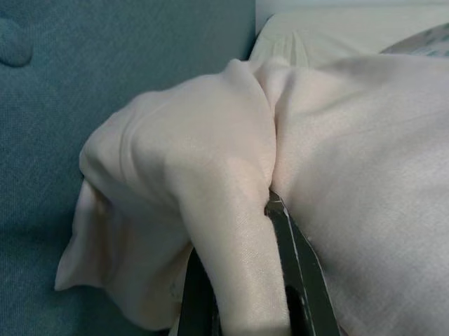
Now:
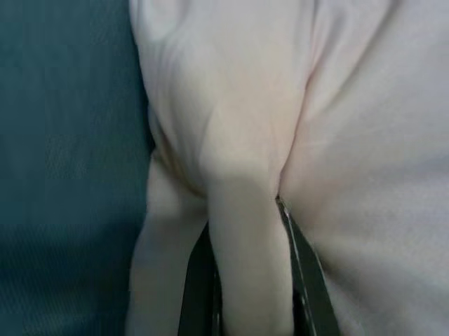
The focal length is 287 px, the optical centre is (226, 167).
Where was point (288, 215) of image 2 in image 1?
on the gripper
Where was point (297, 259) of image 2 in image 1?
on the gripper
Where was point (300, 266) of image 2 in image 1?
on the gripper
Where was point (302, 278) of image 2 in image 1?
on the gripper
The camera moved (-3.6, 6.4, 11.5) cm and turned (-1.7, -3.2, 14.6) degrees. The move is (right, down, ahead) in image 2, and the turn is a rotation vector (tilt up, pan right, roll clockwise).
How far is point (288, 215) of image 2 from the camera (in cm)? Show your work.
In image 1: it moves with the camera, so can't triangulate
Estimated depth ~ 7.1 cm
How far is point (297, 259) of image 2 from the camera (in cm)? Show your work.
In image 1: it moves with the camera, so can't triangulate
Estimated depth ~ 6.5 cm
